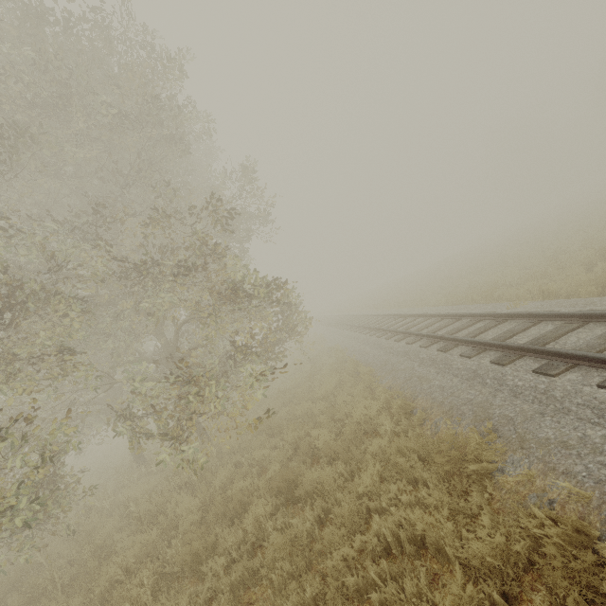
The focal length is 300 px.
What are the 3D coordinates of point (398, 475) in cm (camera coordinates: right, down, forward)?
(154, 279, 490)

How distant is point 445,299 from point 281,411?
9889 millimetres

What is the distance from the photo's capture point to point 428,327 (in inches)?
448

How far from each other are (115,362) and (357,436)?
28.3 feet

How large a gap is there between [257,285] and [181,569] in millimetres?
5810

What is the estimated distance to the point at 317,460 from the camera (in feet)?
23.5

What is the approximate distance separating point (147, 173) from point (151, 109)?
5.63 ft

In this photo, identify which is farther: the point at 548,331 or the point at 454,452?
the point at 548,331

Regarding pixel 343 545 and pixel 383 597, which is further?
pixel 343 545

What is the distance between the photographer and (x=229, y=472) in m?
7.29

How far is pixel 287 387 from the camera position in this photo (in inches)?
551

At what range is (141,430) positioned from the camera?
725cm

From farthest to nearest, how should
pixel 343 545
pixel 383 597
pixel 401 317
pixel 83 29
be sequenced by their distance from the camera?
pixel 401 317, pixel 83 29, pixel 343 545, pixel 383 597

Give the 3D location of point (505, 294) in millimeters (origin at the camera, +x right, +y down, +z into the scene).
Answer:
(8418, -375, 12617)

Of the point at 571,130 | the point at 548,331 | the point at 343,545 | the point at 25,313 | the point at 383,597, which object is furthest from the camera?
the point at 571,130

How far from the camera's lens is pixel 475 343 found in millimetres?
7387

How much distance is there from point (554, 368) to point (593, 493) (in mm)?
2452

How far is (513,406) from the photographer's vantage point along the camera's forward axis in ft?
16.0

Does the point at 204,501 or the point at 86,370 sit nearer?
the point at 86,370

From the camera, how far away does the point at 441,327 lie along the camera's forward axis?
1040 centimetres

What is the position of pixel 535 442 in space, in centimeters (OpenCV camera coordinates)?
(304, 183, 397)
